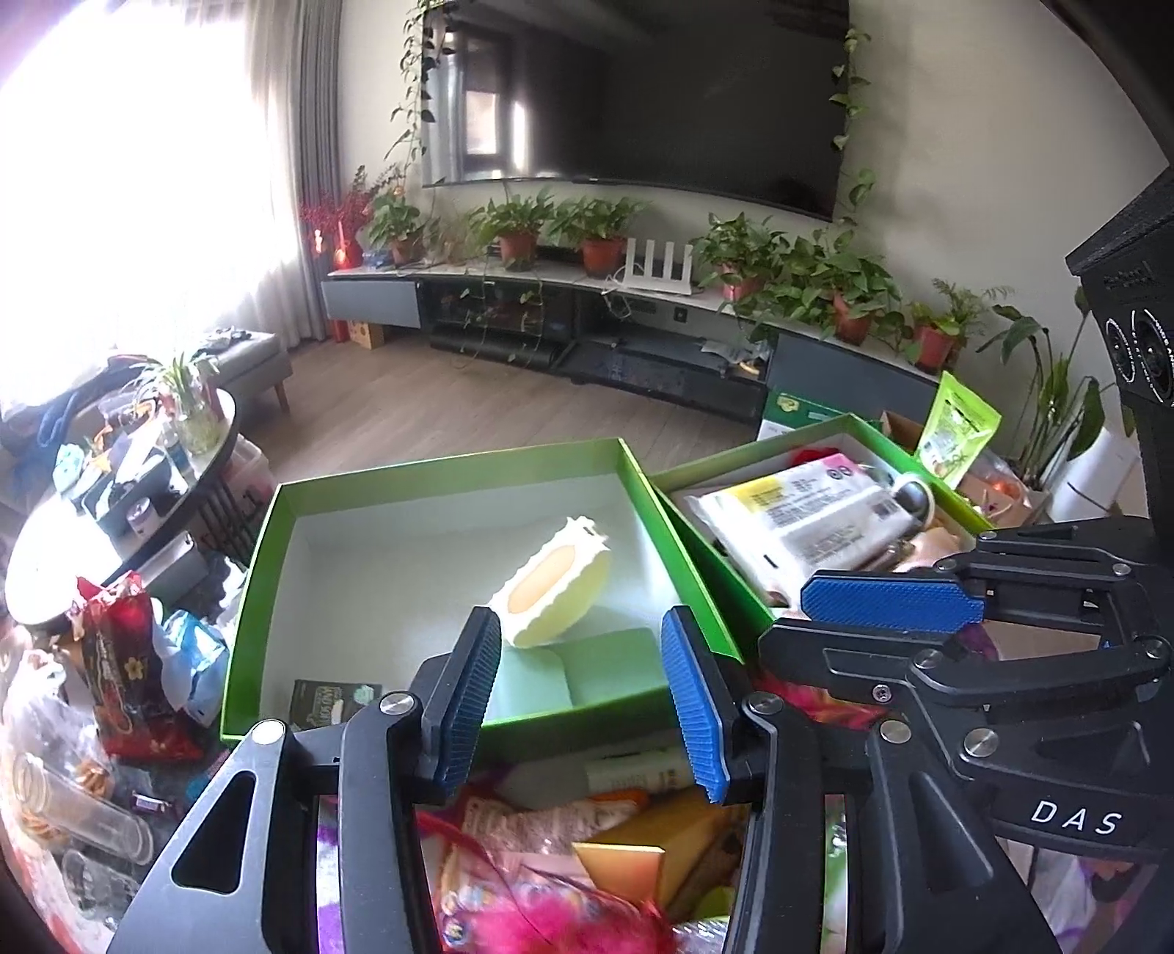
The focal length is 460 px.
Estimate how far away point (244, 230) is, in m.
1.387
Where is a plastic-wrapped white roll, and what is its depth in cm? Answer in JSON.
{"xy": [560, 581], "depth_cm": 25.2}
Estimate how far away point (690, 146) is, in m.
1.067
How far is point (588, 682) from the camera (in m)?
0.244
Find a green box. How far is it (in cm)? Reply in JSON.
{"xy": [368, 574], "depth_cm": 29.8}
